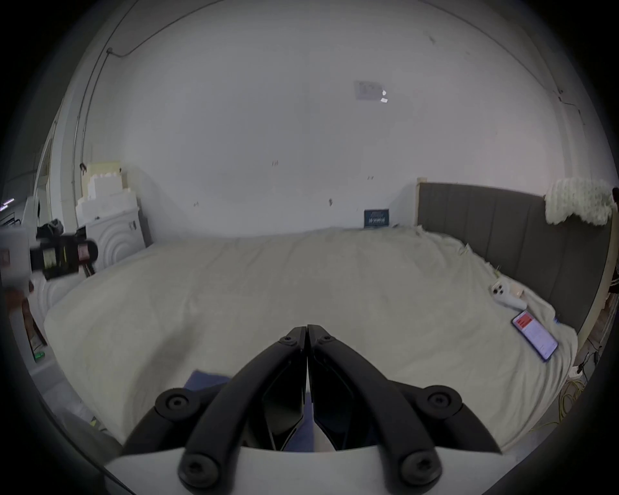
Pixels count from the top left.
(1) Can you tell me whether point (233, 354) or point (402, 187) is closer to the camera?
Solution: point (233, 354)
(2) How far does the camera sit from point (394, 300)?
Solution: 42.4 centimeters
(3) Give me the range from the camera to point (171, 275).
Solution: 62.8 centimeters
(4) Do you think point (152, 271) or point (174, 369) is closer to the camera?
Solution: point (174, 369)
